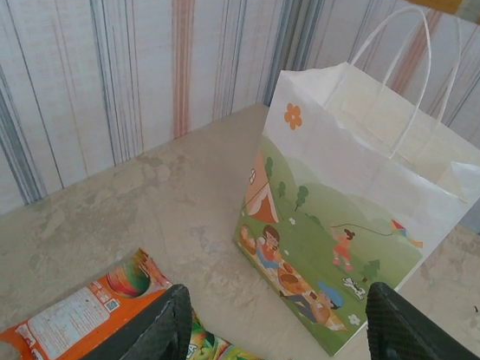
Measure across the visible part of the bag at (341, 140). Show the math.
True size ≈ 20.3 cm
Edges: (278, 82), (444, 236)
Size in pixels = √((444 - 278)² + (236 - 82)²) = 226 px
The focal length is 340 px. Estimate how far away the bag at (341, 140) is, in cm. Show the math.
Distance = focal length · true size / size in pixels = 340 · 20.3 / 226 = 30.5 cm
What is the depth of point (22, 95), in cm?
39.5
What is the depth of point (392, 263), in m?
0.298
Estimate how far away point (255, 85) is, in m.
0.768
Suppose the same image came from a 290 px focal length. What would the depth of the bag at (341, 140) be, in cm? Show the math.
Distance = focal length · true size / size in pixels = 290 · 20.3 / 226 = 26.0 cm
